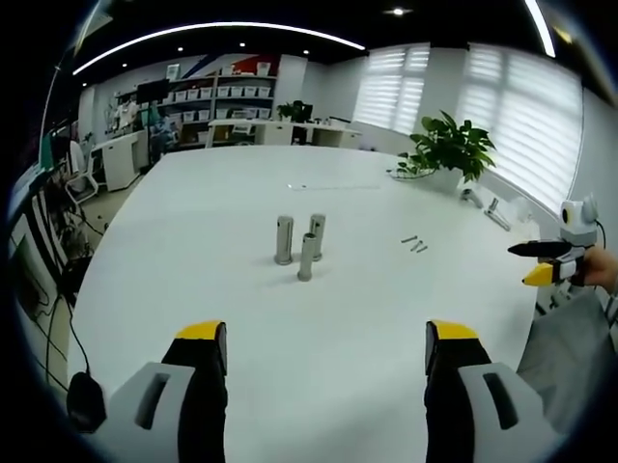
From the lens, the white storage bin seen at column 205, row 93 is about 127.2 inches away.
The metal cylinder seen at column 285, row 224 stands 2.5 inches high.
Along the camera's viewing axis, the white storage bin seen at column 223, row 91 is 134.1 inches out.
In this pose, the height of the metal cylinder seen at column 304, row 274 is 2.3 inches.
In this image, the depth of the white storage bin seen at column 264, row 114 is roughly 165.7 inches.
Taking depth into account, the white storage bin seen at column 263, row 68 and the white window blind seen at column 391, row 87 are 118.3 inches apart.
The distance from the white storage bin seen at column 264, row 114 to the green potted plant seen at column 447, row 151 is 189.4 inches.
